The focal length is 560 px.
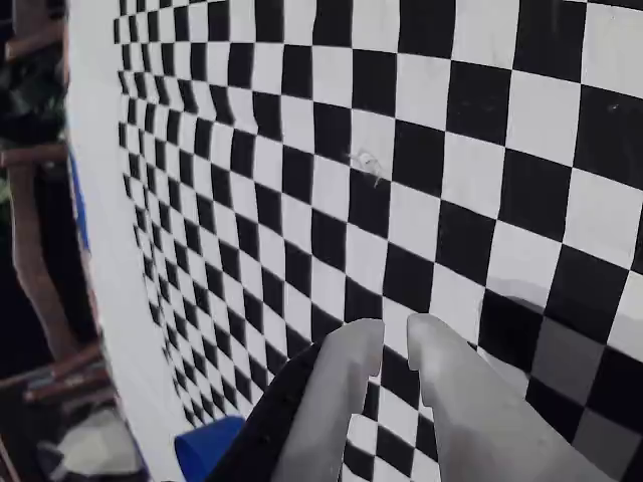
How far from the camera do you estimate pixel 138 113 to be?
33.6 cm

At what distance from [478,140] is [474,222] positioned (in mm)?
23

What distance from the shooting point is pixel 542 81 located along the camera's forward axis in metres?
0.121

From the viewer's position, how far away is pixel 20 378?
1.060 meters

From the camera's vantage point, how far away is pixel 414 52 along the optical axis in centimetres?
14.9

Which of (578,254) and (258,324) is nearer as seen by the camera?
(578,254)

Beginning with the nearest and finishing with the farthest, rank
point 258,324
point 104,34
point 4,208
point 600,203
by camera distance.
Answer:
point 600,203, point 258,324, point 104,34, point 4,208

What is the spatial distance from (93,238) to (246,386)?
323 mm

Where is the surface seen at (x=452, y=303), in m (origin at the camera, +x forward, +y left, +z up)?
(0.162, -0.027, -0.020)

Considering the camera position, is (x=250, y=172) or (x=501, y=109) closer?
(x=501, y=109)

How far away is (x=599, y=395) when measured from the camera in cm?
12.8

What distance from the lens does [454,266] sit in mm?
158

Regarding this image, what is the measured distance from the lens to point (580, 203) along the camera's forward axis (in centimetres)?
12.2

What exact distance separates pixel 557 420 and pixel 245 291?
6.78 inches

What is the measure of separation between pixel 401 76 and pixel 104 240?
0.420m

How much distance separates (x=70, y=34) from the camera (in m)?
0.463

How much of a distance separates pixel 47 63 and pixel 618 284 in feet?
3.419

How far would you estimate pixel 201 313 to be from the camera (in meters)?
0.323

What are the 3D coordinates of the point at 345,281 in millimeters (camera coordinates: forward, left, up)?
(199, 6, -16)

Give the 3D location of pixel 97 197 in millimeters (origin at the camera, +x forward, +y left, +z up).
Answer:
(467, 250, 37)

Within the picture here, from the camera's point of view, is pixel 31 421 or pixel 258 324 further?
pixel 31 421

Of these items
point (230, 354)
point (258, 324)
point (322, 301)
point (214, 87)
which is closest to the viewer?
point (322, 301)

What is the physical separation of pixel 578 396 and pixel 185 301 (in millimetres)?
267
